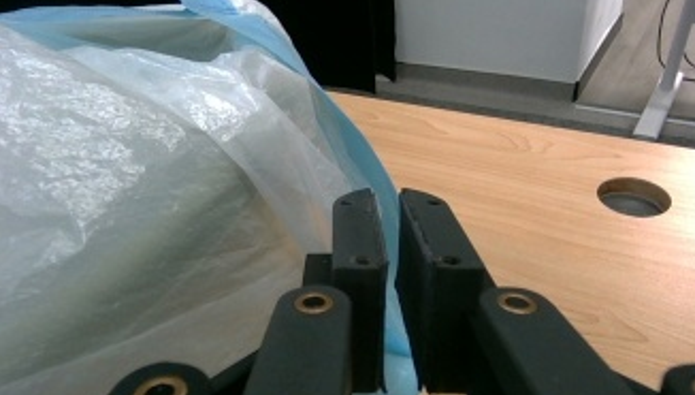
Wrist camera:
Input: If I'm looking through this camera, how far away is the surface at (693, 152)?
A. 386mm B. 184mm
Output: A
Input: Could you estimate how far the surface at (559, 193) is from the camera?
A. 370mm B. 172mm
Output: A
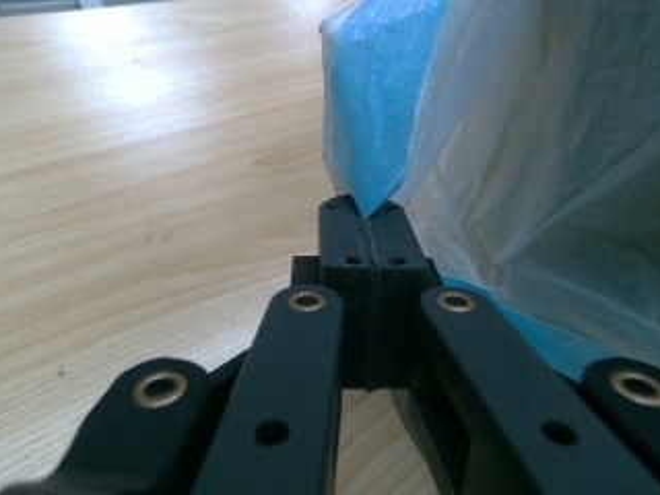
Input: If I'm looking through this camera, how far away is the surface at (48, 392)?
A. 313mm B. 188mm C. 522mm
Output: B
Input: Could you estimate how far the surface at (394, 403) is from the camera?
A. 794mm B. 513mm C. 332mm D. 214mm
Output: D
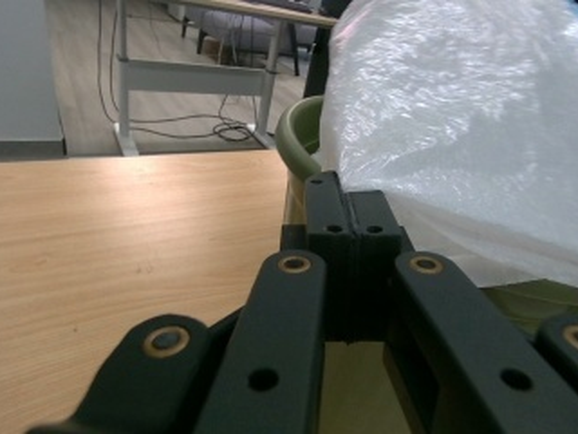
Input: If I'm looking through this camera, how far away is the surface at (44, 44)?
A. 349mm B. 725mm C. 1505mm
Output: C
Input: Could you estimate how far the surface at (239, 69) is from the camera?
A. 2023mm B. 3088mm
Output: A
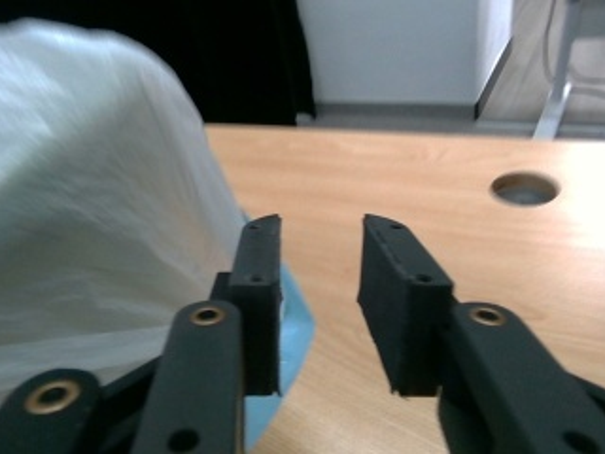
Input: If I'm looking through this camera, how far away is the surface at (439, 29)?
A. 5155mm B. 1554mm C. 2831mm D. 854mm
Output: B
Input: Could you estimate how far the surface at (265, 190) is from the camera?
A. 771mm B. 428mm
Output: B
